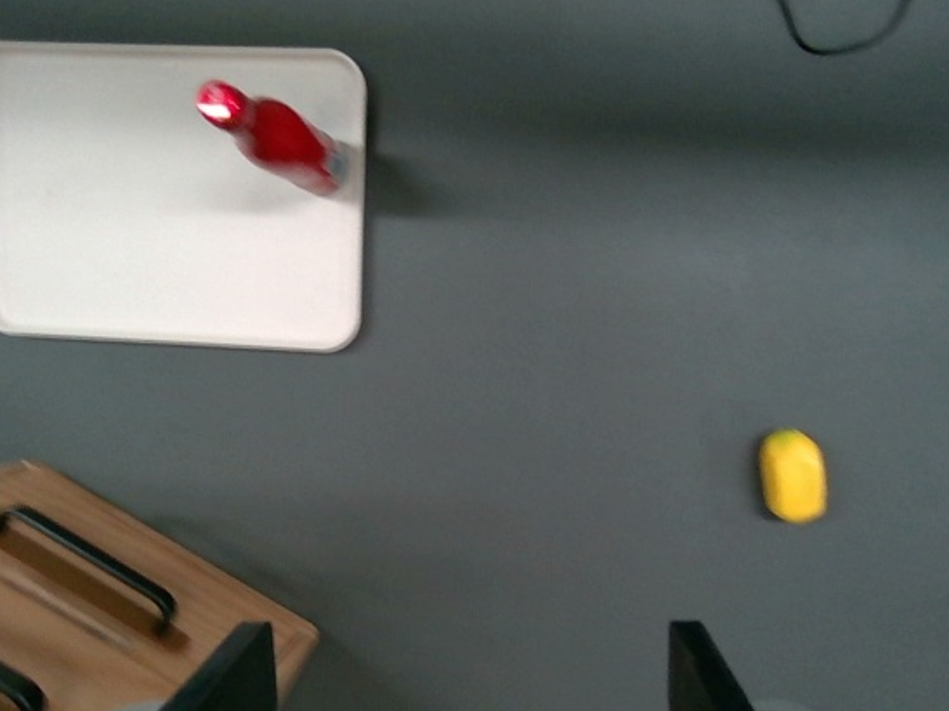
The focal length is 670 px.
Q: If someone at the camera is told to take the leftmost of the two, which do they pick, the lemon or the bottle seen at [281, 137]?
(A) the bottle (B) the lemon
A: A
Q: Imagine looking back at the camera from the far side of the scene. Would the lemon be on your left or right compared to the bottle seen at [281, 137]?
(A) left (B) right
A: A
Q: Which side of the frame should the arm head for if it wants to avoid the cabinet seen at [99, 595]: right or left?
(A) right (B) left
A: A
